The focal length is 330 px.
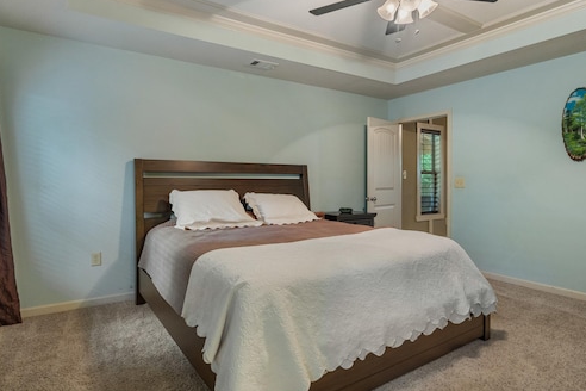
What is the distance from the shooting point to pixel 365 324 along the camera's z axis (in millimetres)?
1673

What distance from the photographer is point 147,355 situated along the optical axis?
83.2 inches

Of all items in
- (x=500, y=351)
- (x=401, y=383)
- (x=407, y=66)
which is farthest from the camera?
(x=407, y=66)

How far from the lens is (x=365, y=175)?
15.7 feet

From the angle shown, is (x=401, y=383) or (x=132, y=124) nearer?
(x=401, y=383)

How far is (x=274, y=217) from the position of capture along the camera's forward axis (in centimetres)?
320

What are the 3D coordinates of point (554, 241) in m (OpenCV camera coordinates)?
(2.59, 0.44, 3.43)

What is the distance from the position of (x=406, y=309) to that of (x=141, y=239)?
7.64 ft

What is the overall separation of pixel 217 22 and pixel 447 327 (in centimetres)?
295

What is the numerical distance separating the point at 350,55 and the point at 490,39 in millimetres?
1353

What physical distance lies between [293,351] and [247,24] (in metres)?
2.74

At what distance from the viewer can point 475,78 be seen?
3943 mm

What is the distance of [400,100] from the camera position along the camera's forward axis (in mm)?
4872

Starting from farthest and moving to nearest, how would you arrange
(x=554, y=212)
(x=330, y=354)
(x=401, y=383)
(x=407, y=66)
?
(x=407, y=66)
(x=554, y=212)
(x=401, y=383)
(x=330, y=354)

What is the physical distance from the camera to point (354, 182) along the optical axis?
4.68m

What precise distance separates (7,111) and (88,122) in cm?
56

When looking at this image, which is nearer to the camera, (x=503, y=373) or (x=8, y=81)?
(x=503, y=373)

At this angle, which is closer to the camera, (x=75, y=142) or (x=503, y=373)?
(x=503, y=373)

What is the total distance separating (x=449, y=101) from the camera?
13.9 feet

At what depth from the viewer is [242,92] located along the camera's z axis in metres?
3.65

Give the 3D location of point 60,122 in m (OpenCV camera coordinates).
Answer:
(-1.99, -0.63, 2.71)

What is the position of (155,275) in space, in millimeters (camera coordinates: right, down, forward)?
(-1044, 601, 2482)

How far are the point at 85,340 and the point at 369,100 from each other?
4.31 meters
